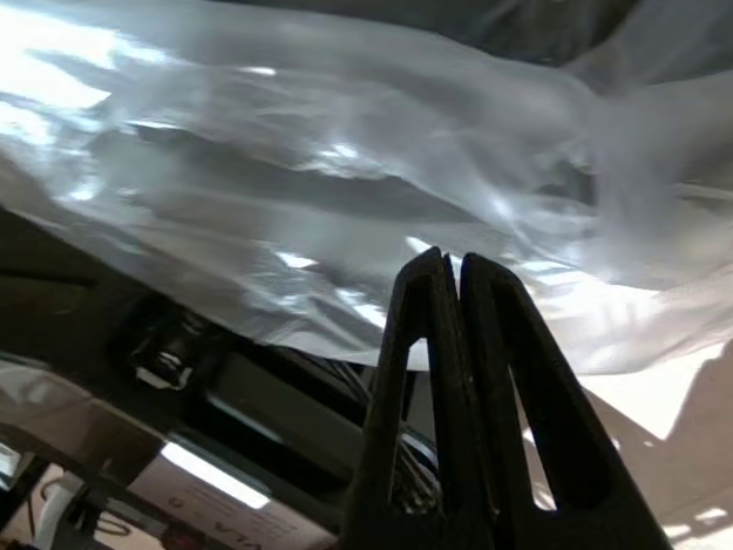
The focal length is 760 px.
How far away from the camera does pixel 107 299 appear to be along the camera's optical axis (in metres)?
0.383

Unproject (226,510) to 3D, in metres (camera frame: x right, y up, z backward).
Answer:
(-0.074, -0.125, -0.396)

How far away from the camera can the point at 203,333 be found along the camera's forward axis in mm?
367

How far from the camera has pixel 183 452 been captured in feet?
1.190

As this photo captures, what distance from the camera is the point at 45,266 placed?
1.340 feet

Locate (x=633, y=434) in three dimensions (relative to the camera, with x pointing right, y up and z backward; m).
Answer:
(0.232, -0.139, -0.639)

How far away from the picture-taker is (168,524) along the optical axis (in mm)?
442

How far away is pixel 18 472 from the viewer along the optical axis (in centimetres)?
60.9

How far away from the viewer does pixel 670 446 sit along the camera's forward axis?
0.633 m

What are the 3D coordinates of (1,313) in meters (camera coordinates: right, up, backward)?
(-0.184, -0.020, -0.385)

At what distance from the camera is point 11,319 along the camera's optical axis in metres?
0.381

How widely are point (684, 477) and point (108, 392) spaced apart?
52.3 cm

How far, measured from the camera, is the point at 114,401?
357 mm
